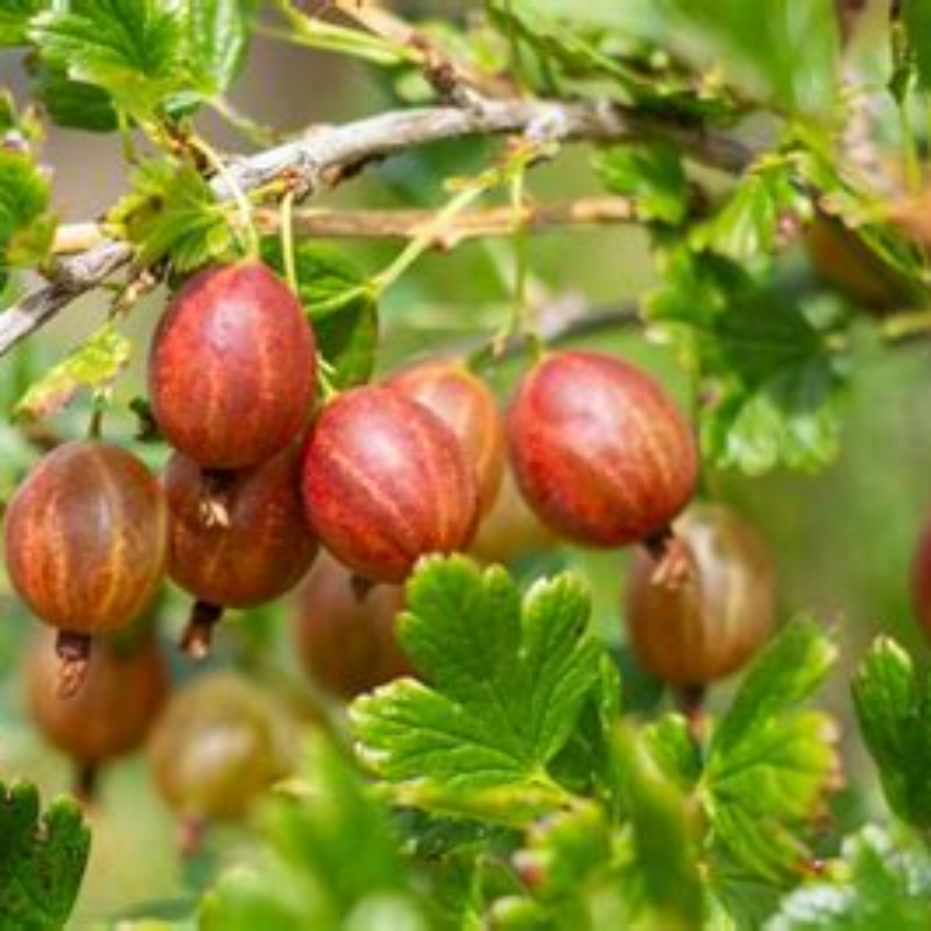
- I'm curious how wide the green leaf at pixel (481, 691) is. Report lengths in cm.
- Best guess: 2.7 cm.
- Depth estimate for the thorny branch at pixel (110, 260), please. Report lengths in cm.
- Around 38.0 cm.
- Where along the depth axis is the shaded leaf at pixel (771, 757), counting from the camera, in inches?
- Roughly 14.5 in from the viewpoint.
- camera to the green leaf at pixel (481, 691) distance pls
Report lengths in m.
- It's roughly 0.375 m from the lens.
